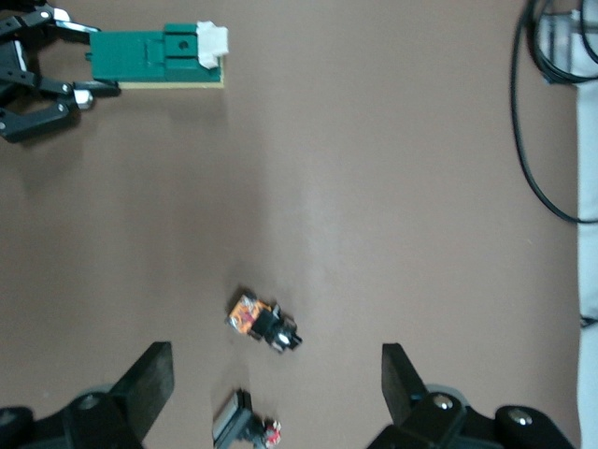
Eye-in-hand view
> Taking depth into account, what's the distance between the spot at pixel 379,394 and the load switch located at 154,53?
16.6 in
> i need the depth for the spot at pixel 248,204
15.0 in
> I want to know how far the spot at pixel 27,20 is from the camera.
12.7 in
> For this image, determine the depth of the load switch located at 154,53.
13.4 in
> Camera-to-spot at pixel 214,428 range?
14.6 in
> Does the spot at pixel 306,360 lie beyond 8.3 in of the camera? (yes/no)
yes
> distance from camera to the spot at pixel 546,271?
16.3 in
